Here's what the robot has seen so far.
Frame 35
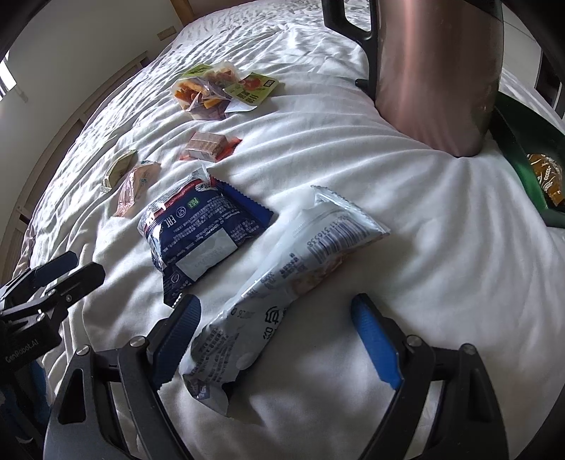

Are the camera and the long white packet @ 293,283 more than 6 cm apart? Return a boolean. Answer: True
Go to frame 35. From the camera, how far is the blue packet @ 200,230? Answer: 13.1 cm.
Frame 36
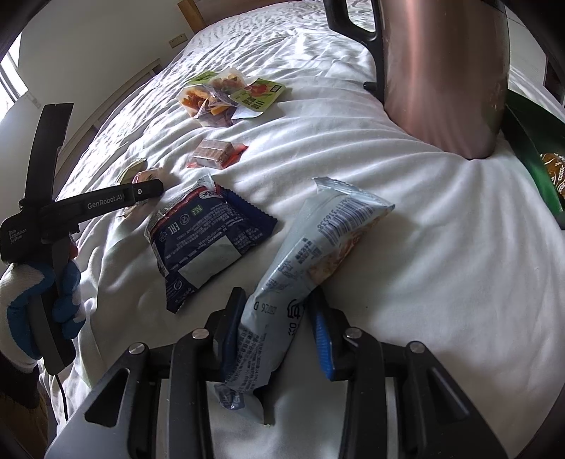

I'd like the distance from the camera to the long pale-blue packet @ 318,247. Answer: 8.5 cm.
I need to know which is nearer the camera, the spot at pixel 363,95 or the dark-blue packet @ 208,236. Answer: The dark-blue packet @ 208,236.
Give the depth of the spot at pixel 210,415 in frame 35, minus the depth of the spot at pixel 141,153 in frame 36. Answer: -15.6 cm.
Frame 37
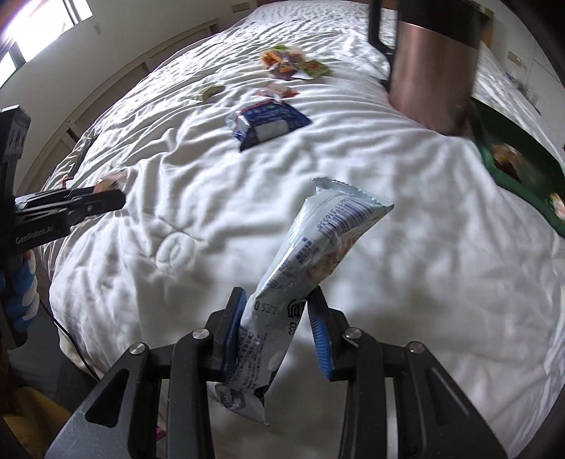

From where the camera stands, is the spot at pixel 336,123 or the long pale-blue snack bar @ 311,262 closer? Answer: The long pale-blue snack bar @ 311,262.
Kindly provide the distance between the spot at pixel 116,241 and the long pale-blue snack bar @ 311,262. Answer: 24.5 cm.
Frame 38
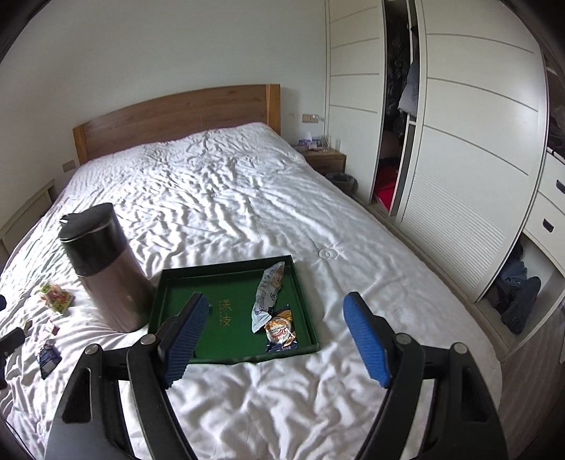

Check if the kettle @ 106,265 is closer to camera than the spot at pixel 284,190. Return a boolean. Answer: True
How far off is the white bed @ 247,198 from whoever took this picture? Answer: 74.9 cm.
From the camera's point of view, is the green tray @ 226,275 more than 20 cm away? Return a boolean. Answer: True
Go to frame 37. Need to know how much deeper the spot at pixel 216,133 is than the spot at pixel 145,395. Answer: 22.2 cm.
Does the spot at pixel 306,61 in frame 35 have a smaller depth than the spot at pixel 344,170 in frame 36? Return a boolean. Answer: False
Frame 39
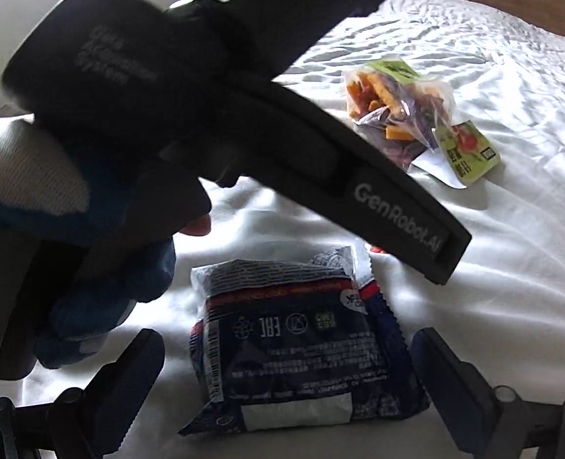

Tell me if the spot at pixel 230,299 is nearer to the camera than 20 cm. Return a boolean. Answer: True
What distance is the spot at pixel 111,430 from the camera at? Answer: 6.2 cm.
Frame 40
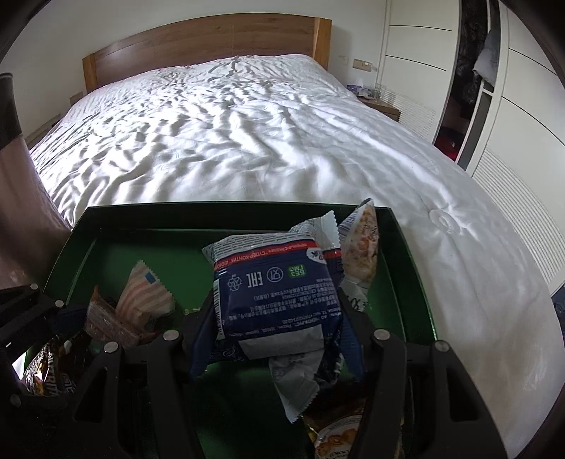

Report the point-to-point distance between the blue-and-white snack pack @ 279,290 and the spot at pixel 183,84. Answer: 110.5 cm.
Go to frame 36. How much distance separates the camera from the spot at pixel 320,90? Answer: 20.1 cm.
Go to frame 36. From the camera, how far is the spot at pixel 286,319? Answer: 9.7 cm.
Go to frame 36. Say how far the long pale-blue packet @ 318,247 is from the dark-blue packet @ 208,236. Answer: 7.5 cm.
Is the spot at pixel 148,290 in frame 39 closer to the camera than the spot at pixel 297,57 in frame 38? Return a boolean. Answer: True
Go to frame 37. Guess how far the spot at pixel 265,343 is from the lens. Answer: 9.2 cm.
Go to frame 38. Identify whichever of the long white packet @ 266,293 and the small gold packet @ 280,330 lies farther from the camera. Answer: The long white packet.
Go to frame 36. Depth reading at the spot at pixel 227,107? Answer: 20.7 cm.
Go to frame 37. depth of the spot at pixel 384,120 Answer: 21.9 cm.
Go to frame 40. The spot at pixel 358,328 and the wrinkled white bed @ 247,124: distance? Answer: 36.2 cm.
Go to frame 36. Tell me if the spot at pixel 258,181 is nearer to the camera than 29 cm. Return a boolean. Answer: True
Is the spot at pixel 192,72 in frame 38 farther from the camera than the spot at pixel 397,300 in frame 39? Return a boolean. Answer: True
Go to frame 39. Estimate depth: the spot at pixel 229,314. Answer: 10.4 cm.
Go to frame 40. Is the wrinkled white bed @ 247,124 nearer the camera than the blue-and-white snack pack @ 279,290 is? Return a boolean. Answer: False
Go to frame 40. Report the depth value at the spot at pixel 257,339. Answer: 8.8 cm.
